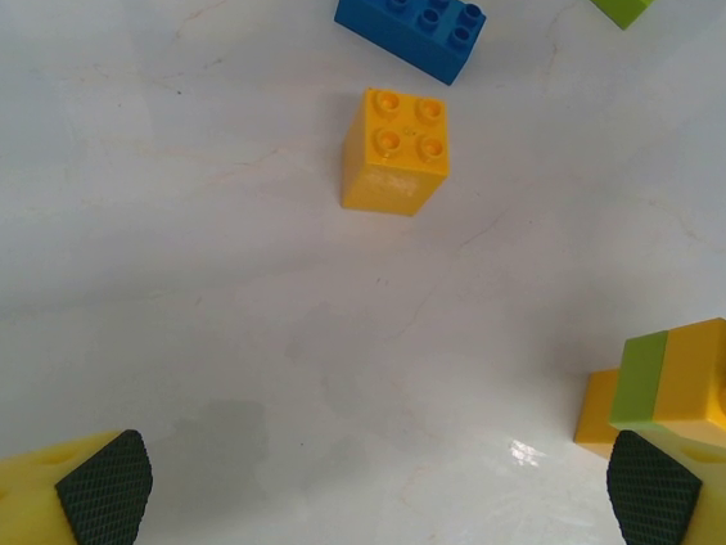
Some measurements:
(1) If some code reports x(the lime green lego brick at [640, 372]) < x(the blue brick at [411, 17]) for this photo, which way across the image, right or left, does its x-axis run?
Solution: left
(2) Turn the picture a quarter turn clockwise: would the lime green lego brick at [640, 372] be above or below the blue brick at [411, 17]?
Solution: below
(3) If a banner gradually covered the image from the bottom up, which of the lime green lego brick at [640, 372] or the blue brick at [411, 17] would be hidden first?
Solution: the lime green lego brick
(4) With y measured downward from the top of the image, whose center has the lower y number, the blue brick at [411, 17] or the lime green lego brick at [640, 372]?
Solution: the blue brick
